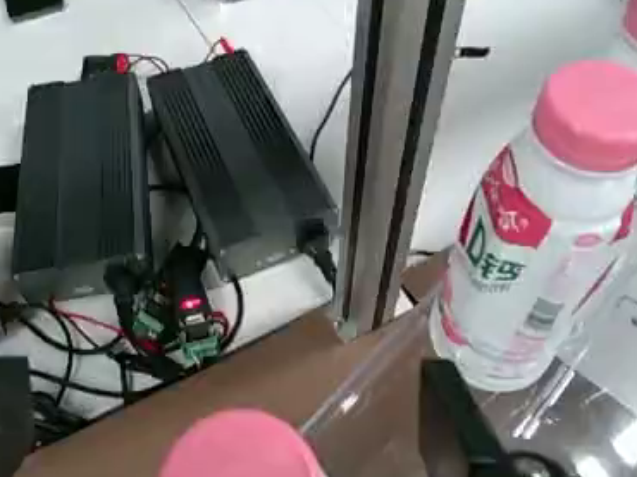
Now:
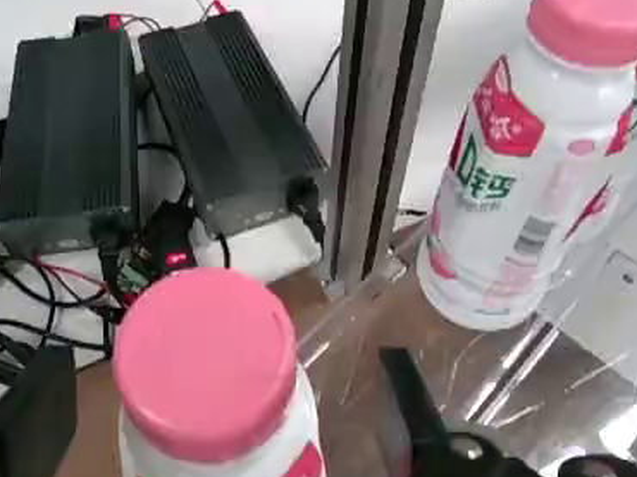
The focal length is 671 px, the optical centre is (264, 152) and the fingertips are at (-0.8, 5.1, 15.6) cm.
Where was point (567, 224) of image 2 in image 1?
[575, 301]
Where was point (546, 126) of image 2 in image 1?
[553, 222]
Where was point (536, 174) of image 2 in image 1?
[544, 263]
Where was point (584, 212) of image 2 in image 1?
[592, 288]
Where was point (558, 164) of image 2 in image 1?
[565, 255]
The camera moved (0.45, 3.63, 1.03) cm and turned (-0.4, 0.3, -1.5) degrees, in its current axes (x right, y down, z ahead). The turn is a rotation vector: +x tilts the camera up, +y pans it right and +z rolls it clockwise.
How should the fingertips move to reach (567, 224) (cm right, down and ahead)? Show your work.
In image 1: (575, 301)
Lens distortion: small
Without the rotation = (575, 301) rotated by (0.4, -0.3, 1.5) degrees = (566, 304)
Disparity in y = 304 - 224 = 80 px
Pixels from centre = 304 - 152 = 152 px
Depth = (focal length · move down - pixels from centre · move ahead) / disparity = (671 · 3.63 - 152 · 1.03) / 80 = (2435.73 - 156.56) / 80 = 2279.17 / 80 = 28.5 cm
Right of the camera = (x - centre x) · depth / focal length = (567 - 264) · 28.5 / 671 = 12.9 cm
Down from the camera = (y - centre y) · depth / focal length = (224 - 152) · 28.5 / 671 = 3.1 cm
Offset = (right, down, depth) - fingertips = (12.9, 3.1, 28.5) - (-0.8, 5.1, 15.6) = (13.7, -2.0, 12.9) cm
Between the fingers? no
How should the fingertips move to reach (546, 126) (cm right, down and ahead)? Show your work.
In image 1: (553, 222)
Lens distortion: small
Without the rotation = (553, 222) rotated by (0.4, -0.3, 1.5) degrees = (547, 225)
Disparity in y = 225 - 126 = 99 px
Pixels from centre = 225 - 152 = 73 px
Depth = (focal length · move down - pixels from centre · move ahead) / disparity = (671 · 3.63 - 73 · 1.03) / 99 = (2435.73 - 75.19) / 99 = 2360.54 / 99 = 23.8 cm
Right of the camera = (x - centre x) · depth / focal length = (546 - 264) · 23.8 / 671 = 10.0 cm
Down from the camera = (y - centre y) · depth / focal length = (126 - 152) · 23.8 / 671 = -0.9 cm
Offset = (right, down, depth) - fingertips = (10.0, -0.9, 23.8) - (-0.8, 5.1, 15.6) = (10.8, -6.0, 8.2) cm
Between the fingers? no
